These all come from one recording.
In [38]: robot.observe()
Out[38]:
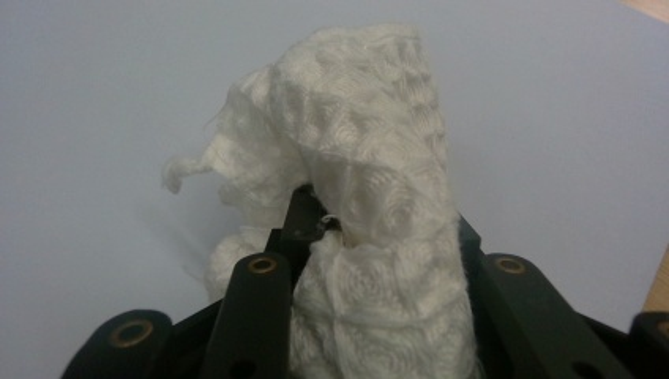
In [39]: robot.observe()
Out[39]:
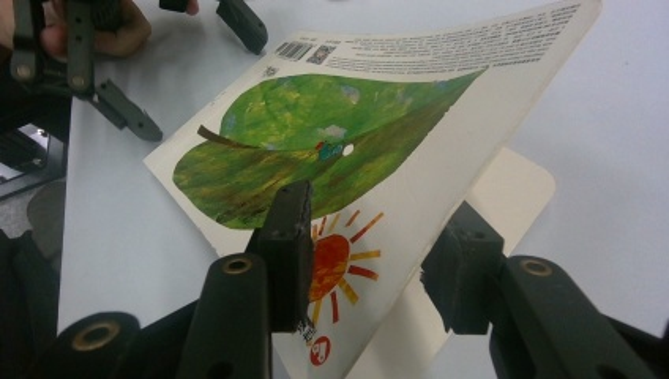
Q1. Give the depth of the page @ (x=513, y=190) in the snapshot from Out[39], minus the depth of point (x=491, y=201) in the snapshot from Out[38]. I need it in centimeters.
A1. -3.1

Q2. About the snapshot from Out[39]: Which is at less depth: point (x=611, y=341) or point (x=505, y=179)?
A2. point (x=611, y=341)

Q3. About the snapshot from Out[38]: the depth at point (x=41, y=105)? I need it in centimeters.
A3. 20.9

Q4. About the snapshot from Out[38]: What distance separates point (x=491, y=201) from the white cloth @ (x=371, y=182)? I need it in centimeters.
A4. 14.9

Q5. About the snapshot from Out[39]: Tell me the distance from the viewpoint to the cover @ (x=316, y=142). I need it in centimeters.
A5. 18.1

